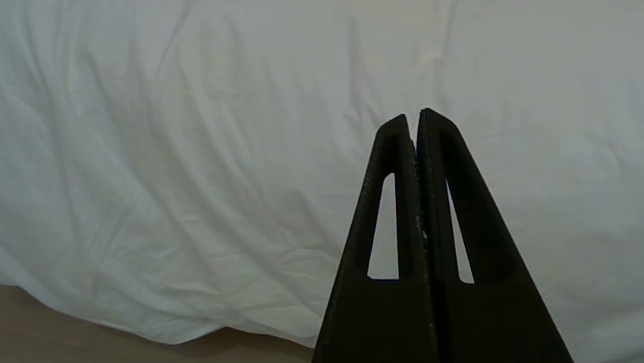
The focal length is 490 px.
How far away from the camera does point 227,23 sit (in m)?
0.532

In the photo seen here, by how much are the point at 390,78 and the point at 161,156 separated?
258mm

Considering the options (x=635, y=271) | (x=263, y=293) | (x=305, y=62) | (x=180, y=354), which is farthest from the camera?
(x=180, y=354)

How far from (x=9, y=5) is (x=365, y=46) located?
426 mm

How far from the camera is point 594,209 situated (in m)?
0.418

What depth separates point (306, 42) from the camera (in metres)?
0.506

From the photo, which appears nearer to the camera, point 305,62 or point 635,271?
point 635,271

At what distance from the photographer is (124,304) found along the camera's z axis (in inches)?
25.93

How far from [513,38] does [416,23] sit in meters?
0.101

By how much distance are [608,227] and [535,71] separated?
0.159 metres

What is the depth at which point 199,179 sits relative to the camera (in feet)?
1.758

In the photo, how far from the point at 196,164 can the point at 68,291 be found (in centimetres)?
28.6

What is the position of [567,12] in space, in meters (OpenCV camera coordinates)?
(0.260, -0.179, 0.490)

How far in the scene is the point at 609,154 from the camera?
1.358 ft

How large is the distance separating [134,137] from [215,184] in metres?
0.104

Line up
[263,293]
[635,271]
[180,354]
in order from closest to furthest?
[635,271] < [263,293] < [180,354]

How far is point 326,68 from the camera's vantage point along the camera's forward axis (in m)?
0.493

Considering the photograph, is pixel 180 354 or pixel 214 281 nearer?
pixel 214 281

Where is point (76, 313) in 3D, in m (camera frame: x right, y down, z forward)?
(-0.320, 0.172, 0.701)

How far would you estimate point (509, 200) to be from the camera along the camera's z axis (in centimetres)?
43.4

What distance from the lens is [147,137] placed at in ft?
1.782

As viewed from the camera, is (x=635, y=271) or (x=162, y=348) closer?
(x=635, y=271)

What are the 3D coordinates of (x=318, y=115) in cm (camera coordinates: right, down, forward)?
(-0.2, -6.6, 48.4)
